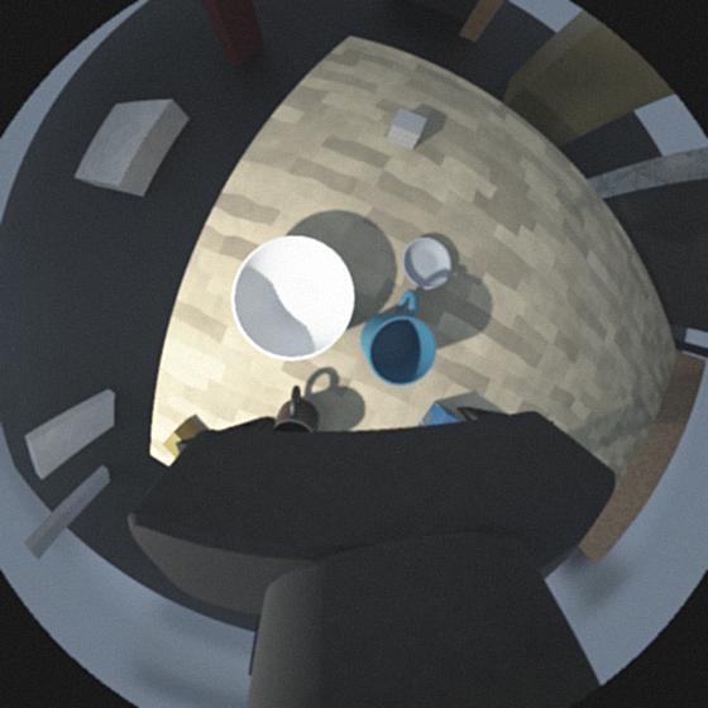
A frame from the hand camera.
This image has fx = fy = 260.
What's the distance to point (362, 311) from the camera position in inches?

About 15.1 in.

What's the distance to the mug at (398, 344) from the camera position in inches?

About 15.5 in.

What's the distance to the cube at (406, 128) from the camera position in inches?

About 11.0 in.

